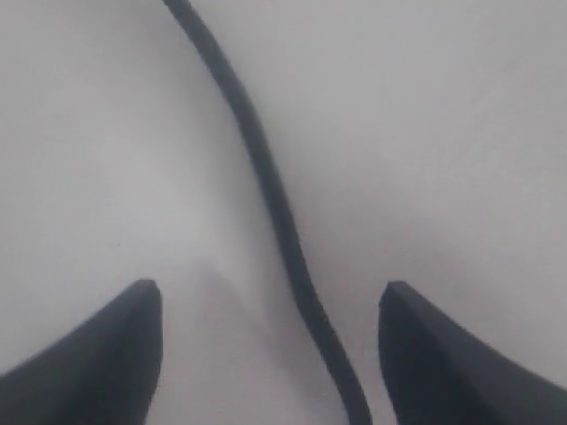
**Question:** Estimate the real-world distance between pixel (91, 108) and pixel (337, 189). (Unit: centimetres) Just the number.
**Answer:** 8.3

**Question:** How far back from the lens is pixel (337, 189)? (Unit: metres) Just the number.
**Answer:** 0.166

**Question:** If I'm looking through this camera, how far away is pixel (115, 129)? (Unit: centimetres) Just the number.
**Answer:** 16.7

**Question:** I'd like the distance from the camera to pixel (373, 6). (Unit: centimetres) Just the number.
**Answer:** 17.1

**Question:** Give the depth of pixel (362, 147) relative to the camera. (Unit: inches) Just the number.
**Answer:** 6.6

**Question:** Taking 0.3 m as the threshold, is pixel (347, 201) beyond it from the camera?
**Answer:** No.

